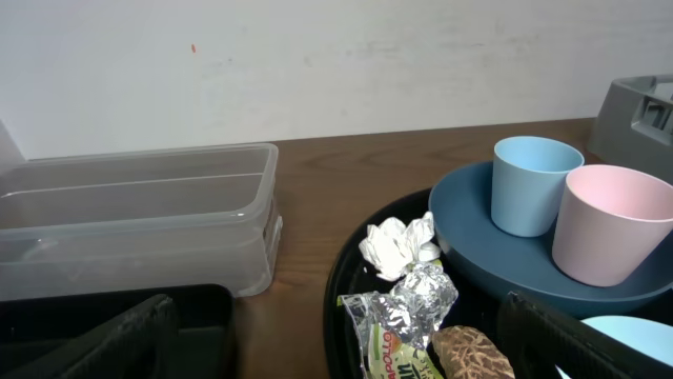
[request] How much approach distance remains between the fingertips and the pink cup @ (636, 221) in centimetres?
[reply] 12.8
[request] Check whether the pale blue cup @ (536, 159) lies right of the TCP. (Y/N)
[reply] Y.
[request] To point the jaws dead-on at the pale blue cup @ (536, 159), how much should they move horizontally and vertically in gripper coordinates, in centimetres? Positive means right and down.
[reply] 20.0, 5.1
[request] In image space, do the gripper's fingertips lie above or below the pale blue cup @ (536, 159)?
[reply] Below.
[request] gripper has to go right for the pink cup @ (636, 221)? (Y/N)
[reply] Y.
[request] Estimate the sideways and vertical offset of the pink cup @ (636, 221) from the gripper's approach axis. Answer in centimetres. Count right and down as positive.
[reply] 20.4, 4.9
